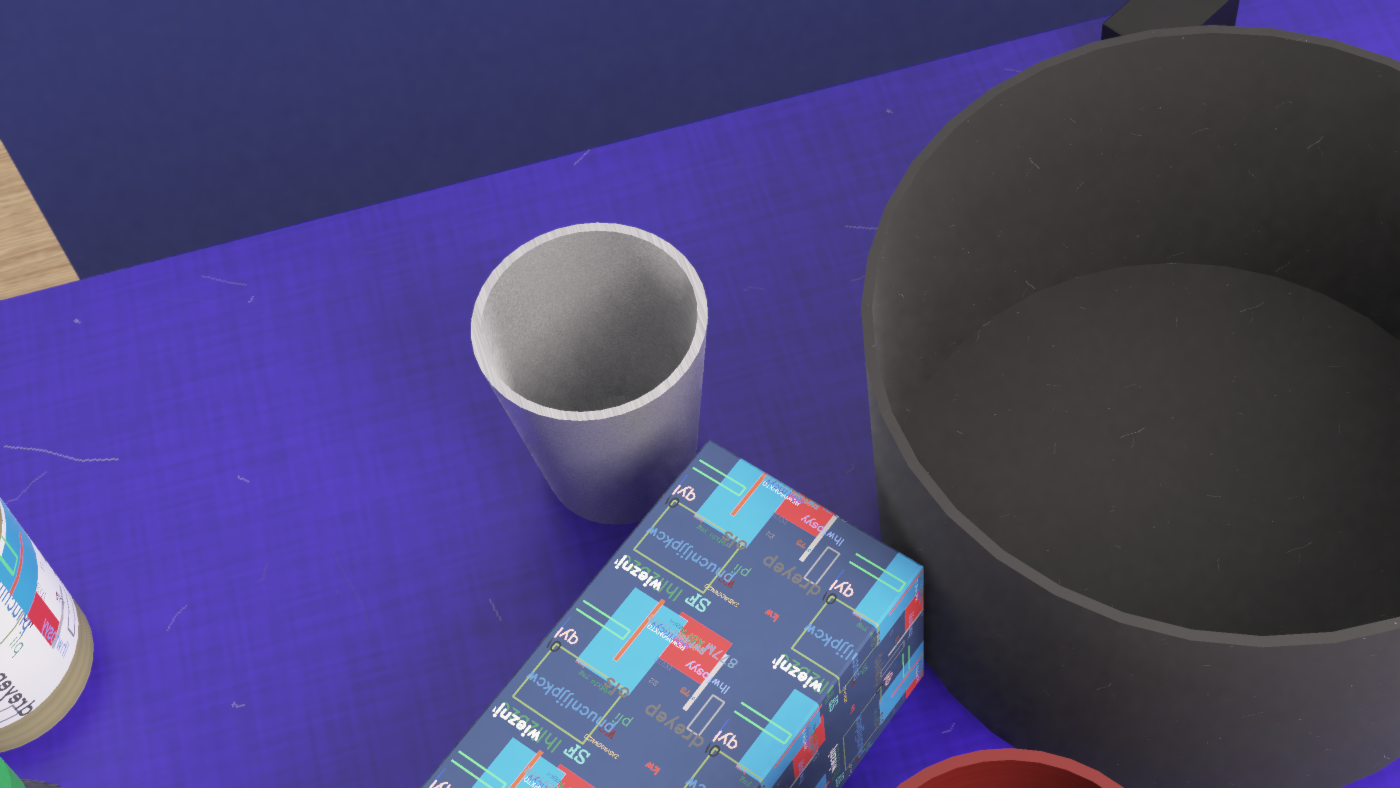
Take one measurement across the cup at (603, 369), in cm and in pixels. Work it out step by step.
Physical size ≈ 6.6 cm
Endpoints: (513, 423), (706, 308)
Size in pixels = √((706 − 513)² + (423 − 308)²) = 225 px
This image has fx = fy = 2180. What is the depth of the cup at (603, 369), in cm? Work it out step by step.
Distance = focal length × physical size ÷ size in pixels = 2180 × 6.6 ÷ 225 = 63.9 cm
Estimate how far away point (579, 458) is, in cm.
64.9
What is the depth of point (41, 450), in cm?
73.1
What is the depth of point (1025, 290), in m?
0.721
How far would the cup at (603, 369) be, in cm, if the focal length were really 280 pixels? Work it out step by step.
Distance = focal length × physical size ÷ size in pixels = 280 × 6.6 ÷ 225 = 8.2 cm
